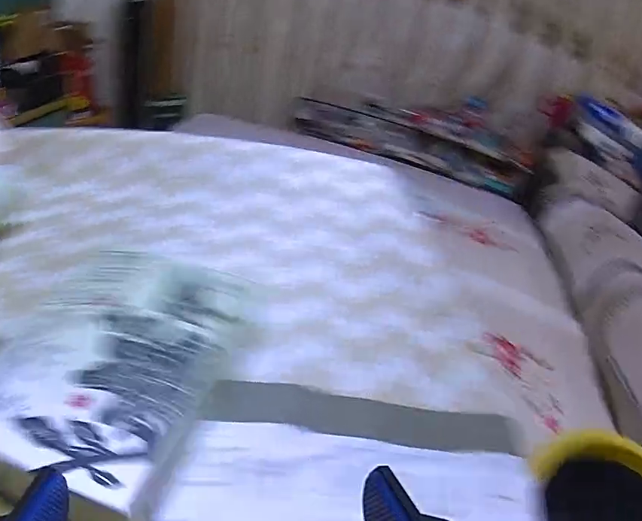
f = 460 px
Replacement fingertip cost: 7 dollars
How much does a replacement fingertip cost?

7 dollars

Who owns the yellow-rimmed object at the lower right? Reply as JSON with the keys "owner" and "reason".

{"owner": null, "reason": "The photo doesn't show who owns it."}

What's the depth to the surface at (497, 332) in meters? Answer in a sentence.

Its depth is about 1.23 m.

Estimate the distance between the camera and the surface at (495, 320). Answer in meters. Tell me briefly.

Roughly 1.27 m.

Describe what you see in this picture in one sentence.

A blurry view over a pale, patterned surface with red floral designs, with a printed sheet or packet with dark artwork at the left, a yellow-rimmed dark object at the lower right, and assorted clutter along the back.

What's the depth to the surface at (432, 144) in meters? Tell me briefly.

Approximately 2.37 m.

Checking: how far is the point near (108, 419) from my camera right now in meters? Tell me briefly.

Maybe 0.11 m.

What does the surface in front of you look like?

A pale, patterned covering with red flowers

